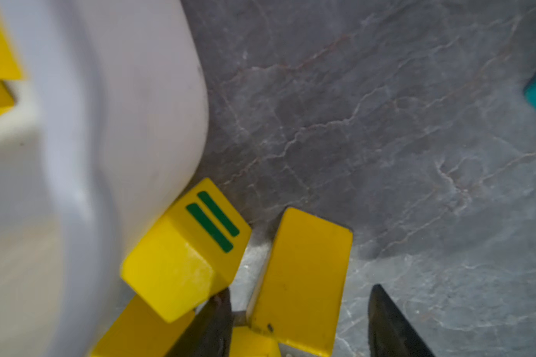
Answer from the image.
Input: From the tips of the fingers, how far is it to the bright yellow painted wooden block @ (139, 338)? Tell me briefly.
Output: The bright yellow painted wooden block @ (139, 338) is located 0.067 metres from the end effector's fingertips.
